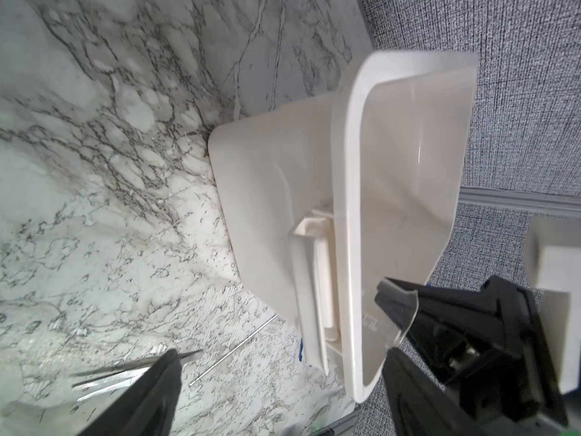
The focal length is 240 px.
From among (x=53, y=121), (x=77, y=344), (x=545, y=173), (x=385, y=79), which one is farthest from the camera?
(x=545, y=173)

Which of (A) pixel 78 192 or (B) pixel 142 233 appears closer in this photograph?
(A) pixel 78 192

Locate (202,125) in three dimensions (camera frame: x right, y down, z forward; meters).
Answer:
(-0.086, -0.084, 0.235)

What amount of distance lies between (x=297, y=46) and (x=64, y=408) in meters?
0.414

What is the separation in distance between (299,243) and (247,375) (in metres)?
0.303

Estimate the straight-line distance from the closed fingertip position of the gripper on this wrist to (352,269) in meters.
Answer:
0.063

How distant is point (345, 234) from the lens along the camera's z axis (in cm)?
12.7

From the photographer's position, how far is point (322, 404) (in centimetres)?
55.4

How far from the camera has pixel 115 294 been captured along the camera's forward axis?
200 mm

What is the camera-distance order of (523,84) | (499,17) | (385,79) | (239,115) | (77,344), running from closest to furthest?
1. (385,79)
2. (77,344)
3. (239,115)
4. (499,17)
5. (523,84)

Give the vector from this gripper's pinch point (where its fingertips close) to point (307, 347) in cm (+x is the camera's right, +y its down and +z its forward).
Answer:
(1.5, 2.6, 6.4)

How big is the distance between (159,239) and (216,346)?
150 millimetres

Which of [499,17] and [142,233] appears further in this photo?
[499,17]

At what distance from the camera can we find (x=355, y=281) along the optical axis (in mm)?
142

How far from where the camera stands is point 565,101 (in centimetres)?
47.6

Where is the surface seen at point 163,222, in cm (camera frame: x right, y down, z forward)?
(-11.8, 0.4, 22.2)

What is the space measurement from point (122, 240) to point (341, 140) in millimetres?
192

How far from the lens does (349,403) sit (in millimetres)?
693

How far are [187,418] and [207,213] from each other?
0.747 ft

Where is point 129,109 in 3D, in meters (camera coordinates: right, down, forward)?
(-0.127, -0.080, 0.188)

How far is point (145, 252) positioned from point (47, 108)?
11.6 centimetres

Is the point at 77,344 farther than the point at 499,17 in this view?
No

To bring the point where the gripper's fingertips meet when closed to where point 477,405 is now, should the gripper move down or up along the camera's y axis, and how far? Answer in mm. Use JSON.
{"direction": "down", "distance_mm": 67}

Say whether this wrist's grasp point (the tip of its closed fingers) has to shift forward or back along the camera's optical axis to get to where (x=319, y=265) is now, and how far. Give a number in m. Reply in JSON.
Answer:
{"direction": "forward", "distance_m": 0.037}

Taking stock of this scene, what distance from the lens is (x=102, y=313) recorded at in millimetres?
196

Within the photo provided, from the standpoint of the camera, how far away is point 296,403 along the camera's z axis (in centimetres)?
46.4

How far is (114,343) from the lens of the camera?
206 mm
